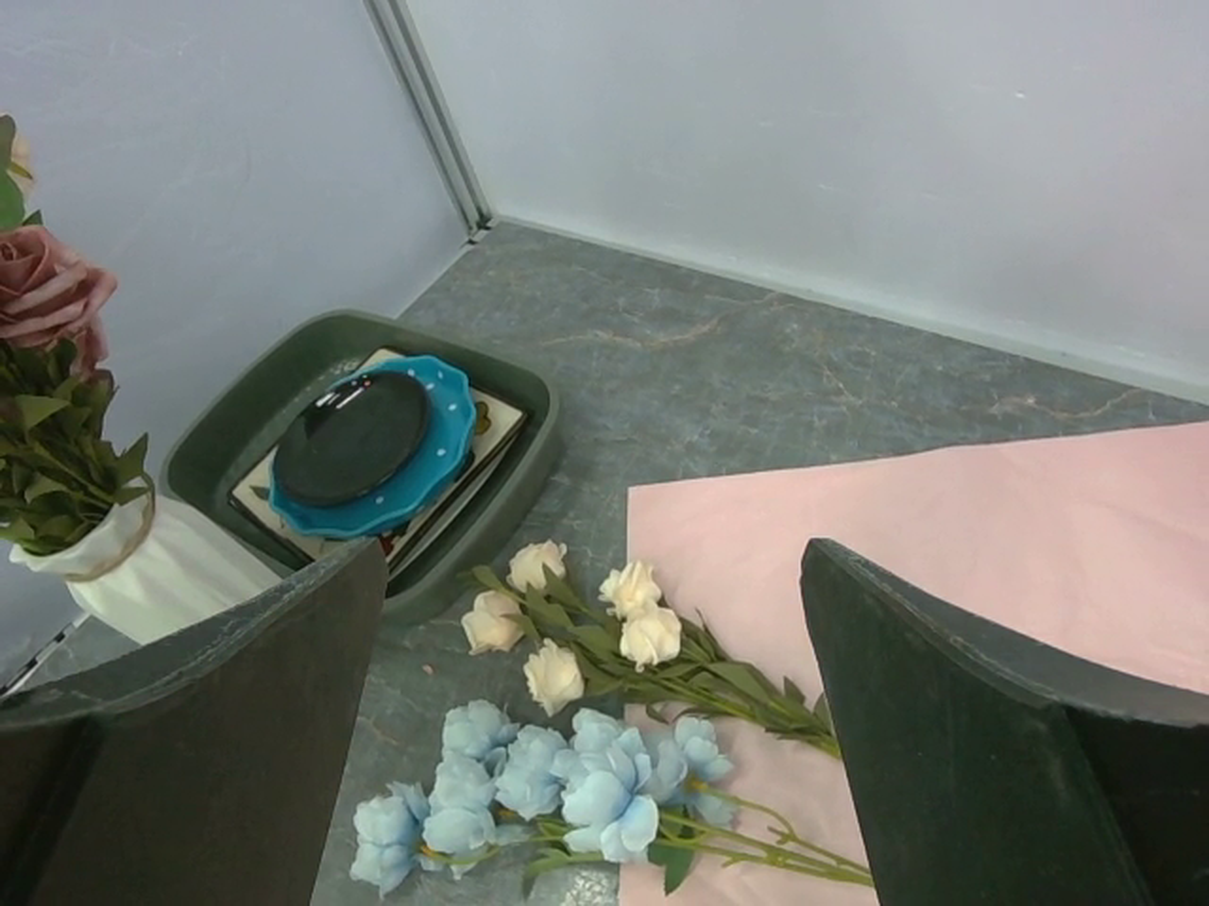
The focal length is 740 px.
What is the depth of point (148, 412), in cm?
72.4
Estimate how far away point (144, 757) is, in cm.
7.2
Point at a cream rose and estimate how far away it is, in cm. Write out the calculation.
Position in the image: (552, 671)
Edges: (537, 652), (570, 702)
Size in pixels = √((570 - 537)² + (702 - 652)²) = 60 px
Real size ≈ 4.0 cm
Distance = focal length · real size / size in pixels = 740 · 4.0 / 60 = 49.3 cm
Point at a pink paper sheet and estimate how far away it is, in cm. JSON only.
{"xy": [1072, 542], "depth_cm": 49.4}
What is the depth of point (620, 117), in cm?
70.4
